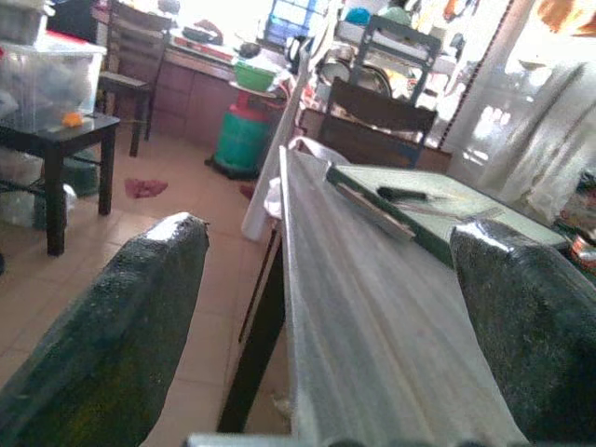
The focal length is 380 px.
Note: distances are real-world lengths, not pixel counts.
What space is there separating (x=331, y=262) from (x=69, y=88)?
1219 mm

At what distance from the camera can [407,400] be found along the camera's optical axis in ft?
0.78

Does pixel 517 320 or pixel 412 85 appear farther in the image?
pixel 412 85

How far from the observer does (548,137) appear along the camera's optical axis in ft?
3.06

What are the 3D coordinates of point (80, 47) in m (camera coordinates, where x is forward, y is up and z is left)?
(1.235, 0.563, 0.718)

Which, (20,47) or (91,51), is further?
(91,51)

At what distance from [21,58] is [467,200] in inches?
45.42

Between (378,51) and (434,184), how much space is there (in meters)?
0.78

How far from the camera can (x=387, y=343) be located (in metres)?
0.28

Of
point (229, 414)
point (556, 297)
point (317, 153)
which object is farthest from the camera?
point (317, 153)

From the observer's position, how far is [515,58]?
122.8 centimetres

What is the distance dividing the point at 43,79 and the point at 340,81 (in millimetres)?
893

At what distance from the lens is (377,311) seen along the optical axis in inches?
12.38

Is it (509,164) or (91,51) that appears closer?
(509,164)

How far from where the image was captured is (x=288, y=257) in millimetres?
351

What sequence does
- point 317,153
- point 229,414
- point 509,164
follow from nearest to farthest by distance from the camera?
point 229,414 < point 509,164 < point 317,153

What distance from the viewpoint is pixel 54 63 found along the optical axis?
108.9cm

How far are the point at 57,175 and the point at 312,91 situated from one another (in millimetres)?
900

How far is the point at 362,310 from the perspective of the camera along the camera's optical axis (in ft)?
1.01

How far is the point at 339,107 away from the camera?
4.323ft

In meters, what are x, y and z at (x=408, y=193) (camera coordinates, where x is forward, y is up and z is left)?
(0.558, 0.038, -0.159)

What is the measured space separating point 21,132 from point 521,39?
155.3cm

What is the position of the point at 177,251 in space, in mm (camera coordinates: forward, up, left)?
(80, -7, 26)
